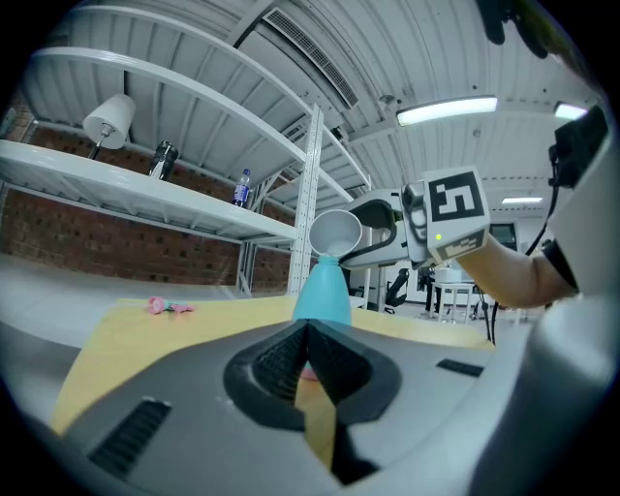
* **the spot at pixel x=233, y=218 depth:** 435 mm
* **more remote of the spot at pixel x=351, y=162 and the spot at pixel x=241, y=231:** the spot at pixel x=351, y=162
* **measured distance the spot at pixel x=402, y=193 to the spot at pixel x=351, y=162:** 1260 mm
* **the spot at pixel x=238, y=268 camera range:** 992 mm
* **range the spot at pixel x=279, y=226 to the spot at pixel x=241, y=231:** 272 mm
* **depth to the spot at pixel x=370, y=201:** 202 mm
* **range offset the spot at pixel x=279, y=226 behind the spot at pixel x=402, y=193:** 408 mm
